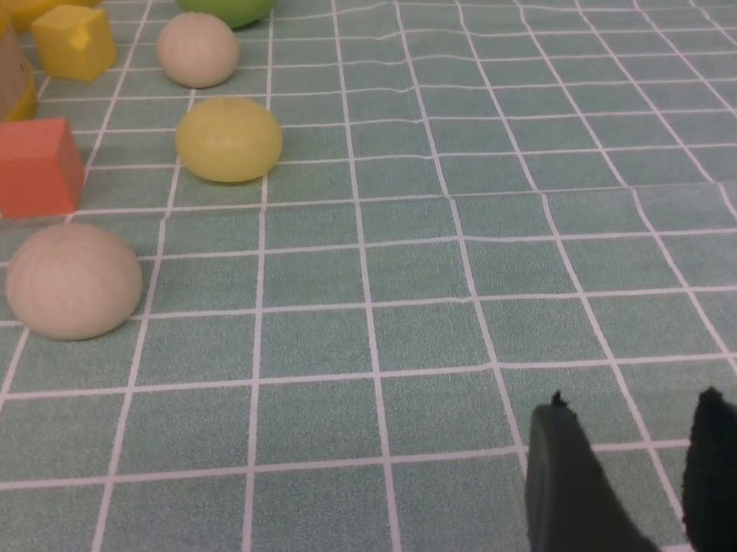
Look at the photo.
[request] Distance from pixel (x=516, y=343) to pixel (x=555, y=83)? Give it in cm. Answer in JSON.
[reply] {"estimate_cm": 23.8}
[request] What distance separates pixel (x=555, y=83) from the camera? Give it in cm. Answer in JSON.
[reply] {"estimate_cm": 45.6}
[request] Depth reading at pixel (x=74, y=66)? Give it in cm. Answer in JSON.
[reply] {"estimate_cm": 46.3}
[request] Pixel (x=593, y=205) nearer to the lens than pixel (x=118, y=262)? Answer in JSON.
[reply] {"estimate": false}
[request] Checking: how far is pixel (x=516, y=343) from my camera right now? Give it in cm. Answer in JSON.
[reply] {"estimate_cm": 28.3}
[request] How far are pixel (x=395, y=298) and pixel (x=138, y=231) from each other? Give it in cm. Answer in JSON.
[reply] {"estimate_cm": 13.6}
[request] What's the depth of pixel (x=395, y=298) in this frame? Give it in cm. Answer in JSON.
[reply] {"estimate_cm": 30.4}
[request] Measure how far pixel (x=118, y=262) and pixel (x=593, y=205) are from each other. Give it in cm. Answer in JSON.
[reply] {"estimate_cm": 22.8}
